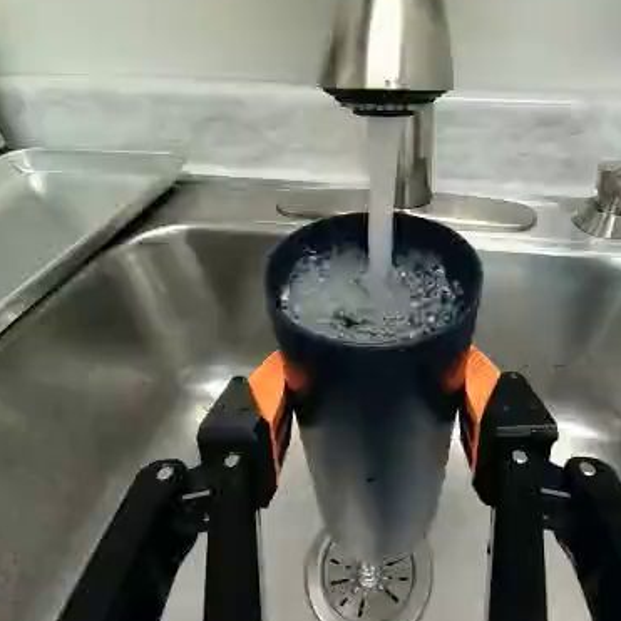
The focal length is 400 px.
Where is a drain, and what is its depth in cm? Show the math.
Location: (365, 601)
Endpoints: (307, 585), (426, 599)
Apparent size = √((426 - 307)² + (599 - 585)²) = 120 px
Actual size ≈ 10.5 cm
Depth = focal length × actual size / apparent size = 400 × 10.5 / 120 = 35.0 cm
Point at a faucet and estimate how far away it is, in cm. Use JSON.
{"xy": [387, 62], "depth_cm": 13.5}
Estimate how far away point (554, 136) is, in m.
0.422
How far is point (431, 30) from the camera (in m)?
0.140
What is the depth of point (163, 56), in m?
0.450
